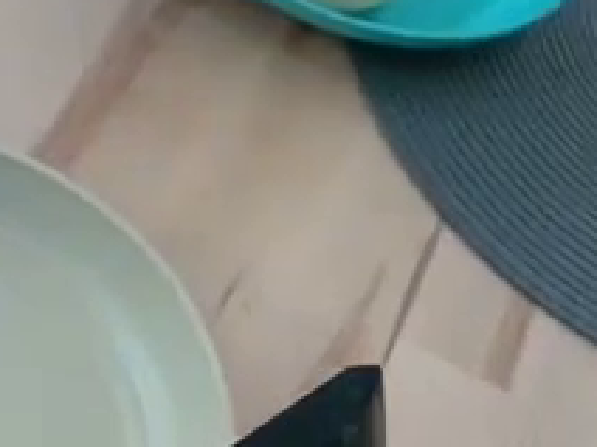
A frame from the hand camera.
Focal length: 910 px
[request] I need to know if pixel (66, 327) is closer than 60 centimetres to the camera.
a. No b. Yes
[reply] b. Yes
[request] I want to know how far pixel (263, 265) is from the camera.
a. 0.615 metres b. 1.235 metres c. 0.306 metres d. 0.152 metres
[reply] c. 0.306 metres
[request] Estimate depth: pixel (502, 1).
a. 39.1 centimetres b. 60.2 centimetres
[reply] a. 39.1 centimetres
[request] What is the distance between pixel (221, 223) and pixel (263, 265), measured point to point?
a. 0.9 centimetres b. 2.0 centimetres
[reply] b. 2.0 centimetres
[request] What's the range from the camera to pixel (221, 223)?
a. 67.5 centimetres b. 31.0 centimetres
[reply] b. 31.0 centimetres
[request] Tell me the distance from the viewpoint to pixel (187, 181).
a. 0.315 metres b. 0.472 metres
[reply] a. 0.315 metres
